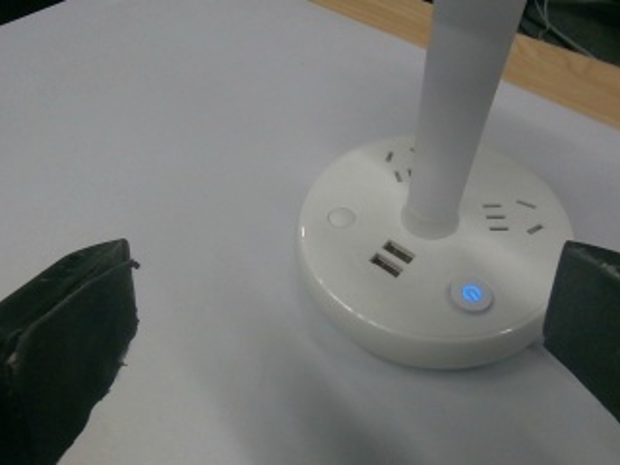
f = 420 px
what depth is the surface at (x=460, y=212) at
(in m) It's about 0.186 m away.
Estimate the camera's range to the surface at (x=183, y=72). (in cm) 33.3 cm, roughly.
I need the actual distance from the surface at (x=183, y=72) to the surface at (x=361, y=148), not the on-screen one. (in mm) Roughly 192 mm in a straight line.
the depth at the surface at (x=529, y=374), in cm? I'd estimate 17.1 cm.
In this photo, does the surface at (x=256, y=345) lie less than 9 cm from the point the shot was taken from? No
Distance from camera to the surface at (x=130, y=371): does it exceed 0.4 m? No
